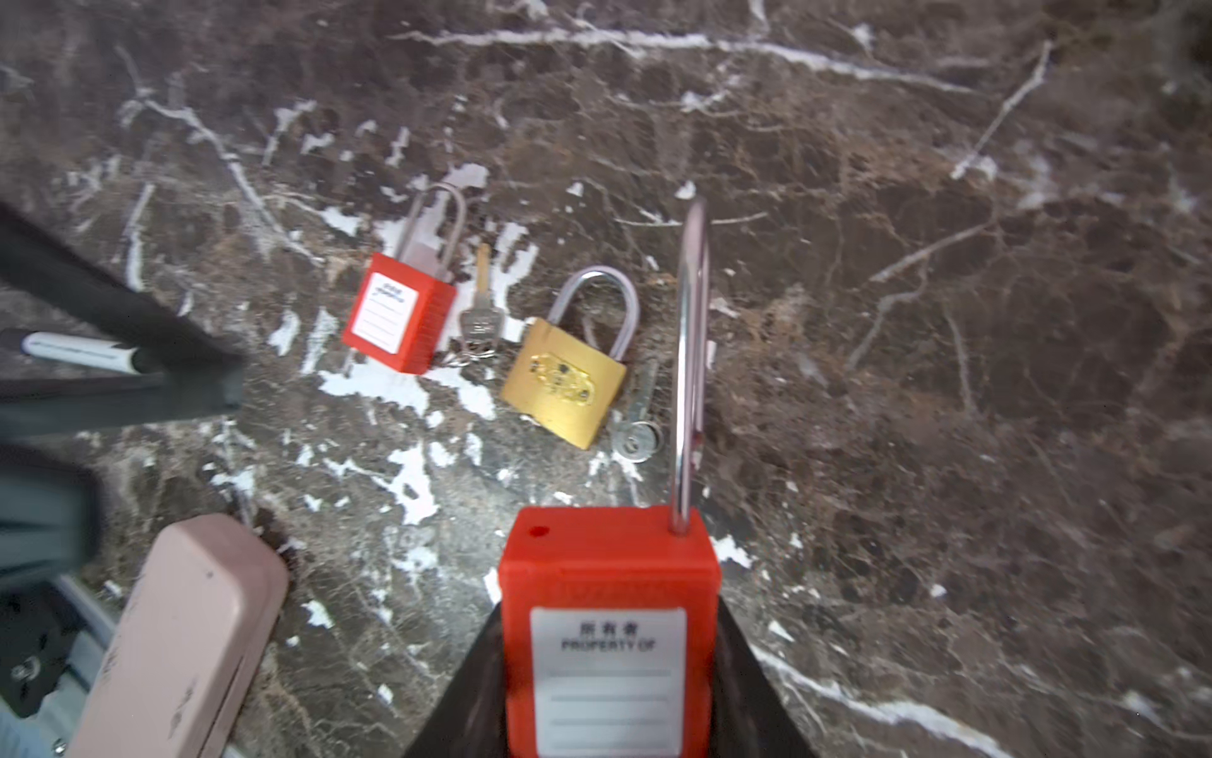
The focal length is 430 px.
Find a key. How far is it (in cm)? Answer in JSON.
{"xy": [481, 322], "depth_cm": 21.0}
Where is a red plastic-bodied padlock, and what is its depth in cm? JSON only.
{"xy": [401, 309], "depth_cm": 20.1}
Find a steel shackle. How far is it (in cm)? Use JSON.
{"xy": [591, 272], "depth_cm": 18.8}
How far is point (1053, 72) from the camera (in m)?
0.160
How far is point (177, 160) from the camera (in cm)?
26.7
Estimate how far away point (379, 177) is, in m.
0.231
